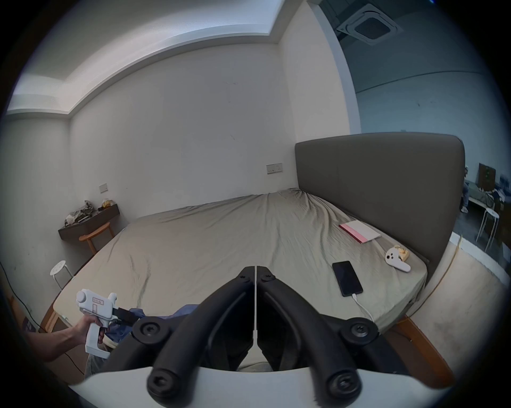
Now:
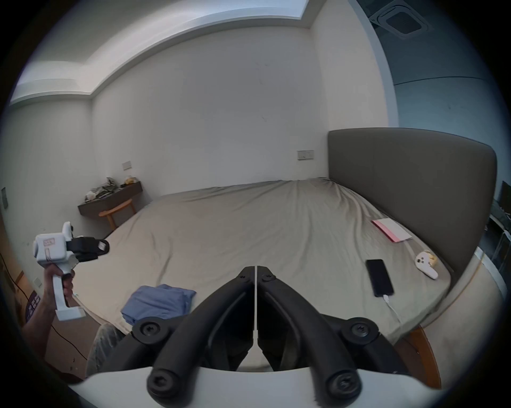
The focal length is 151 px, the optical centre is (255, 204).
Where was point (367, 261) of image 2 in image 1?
[334, 264]
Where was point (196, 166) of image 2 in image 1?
[170, 187]
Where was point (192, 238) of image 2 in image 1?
[168, 258]
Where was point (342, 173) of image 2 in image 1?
[309, 182]
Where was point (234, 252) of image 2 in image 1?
[207, 267]
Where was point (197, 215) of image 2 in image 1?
[172, 235]
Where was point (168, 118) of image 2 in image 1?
[141, 140]
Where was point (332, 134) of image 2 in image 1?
[298, 145]
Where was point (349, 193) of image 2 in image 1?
[317, 201]
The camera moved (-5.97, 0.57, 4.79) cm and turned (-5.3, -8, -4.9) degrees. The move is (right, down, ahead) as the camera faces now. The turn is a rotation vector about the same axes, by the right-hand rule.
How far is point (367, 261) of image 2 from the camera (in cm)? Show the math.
Same point in image 1: (334, 264)
Lens distortion: too large to triangulate
Estimated depth ~ 43.6 cm
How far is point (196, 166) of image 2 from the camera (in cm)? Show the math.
Same point in image 1: (170, 187)
Lens distortion: too large to triangulate
Estimated depth ~ 150.6 cm
